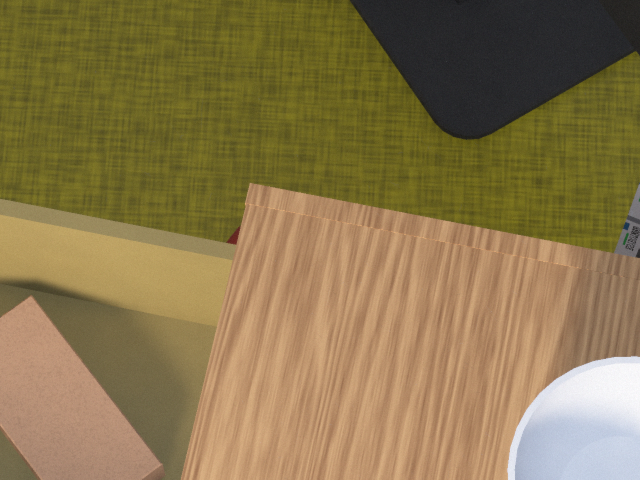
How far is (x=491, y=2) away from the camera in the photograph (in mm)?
1370

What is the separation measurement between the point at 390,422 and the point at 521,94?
1.408 ft

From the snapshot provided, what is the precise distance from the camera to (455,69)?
1.353m

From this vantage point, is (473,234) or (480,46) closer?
(473,234)

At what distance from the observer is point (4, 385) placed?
109.7 centimetres

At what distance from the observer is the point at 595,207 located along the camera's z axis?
1.331 m

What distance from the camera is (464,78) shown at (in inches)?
53.19

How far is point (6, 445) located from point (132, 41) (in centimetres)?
35.1

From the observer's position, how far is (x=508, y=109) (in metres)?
1.343

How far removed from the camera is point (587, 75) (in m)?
1.354

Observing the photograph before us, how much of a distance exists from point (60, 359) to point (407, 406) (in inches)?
8.57

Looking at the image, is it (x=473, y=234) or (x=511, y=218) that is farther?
(x=511, y=218)

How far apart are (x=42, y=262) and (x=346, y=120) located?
0.313 meters

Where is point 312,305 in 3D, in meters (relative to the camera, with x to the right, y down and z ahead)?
(-0.003, 0.030, 0.985)

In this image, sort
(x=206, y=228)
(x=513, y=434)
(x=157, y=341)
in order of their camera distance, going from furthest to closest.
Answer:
(x=206, y=228) → (x=157, y=341) → (x=513, y=434)

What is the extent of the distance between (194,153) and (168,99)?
0.041 m

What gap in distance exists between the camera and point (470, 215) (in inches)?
52.31

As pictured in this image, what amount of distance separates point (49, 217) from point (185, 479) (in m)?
0.161

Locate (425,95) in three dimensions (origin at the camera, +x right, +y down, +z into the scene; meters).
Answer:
(0.066, -0.090, 1.347)

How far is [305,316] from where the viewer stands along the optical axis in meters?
0.983

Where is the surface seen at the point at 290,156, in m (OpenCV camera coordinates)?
(-0.018, -0.052, 1.343)

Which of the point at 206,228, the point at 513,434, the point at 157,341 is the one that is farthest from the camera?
the point at 206,228

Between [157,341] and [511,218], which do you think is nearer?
[157,341]
